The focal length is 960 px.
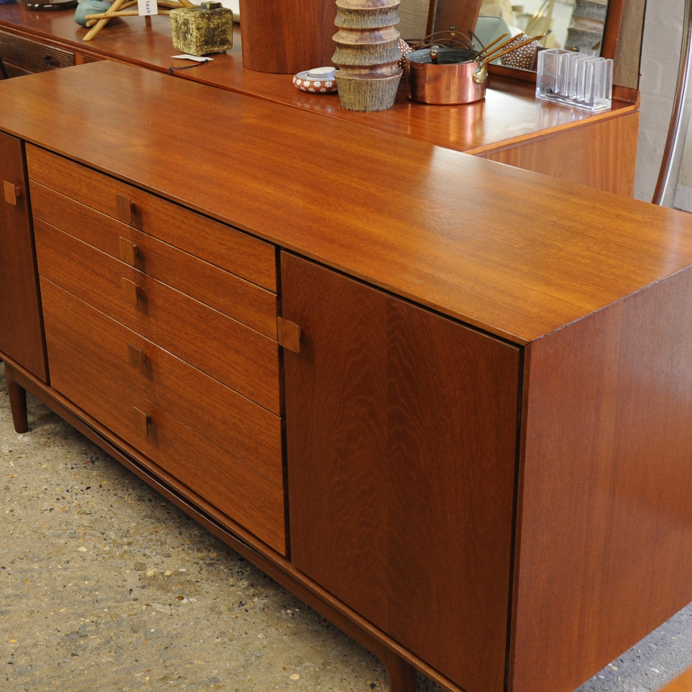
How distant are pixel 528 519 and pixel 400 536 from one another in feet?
0.81

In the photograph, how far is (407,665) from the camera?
4.87ft

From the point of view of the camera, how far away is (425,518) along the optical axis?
51.2 inches

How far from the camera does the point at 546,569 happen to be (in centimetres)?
123

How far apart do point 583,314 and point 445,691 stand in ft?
2.69

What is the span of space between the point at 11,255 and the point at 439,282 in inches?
48.6

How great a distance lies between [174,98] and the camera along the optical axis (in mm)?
2146

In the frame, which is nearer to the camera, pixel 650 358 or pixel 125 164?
pixel 650 358

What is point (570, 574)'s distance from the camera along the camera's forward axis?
4.16ft

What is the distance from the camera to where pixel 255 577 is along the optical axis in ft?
6.36

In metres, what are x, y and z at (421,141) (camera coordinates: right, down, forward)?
(0.15, -0.39, 1.84)

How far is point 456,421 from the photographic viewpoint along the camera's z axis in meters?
1.20

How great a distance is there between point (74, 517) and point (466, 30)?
56.7 inches

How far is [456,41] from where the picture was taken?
7.33 ft

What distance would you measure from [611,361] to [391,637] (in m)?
0.56

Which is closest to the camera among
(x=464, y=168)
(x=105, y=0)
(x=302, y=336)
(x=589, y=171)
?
(x=302, y=336)

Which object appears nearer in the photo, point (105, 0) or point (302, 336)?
point (302, 336)

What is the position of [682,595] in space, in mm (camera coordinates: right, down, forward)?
(526, 390, 1501)

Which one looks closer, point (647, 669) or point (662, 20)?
point (647, 669)

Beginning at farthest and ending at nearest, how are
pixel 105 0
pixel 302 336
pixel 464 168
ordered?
pixel 105 0, pixel 464 168, pixel 302 336

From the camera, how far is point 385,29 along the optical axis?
78.8 inches

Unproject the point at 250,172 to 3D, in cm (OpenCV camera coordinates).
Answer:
(-17, -30, 167)

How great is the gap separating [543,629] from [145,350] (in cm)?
90
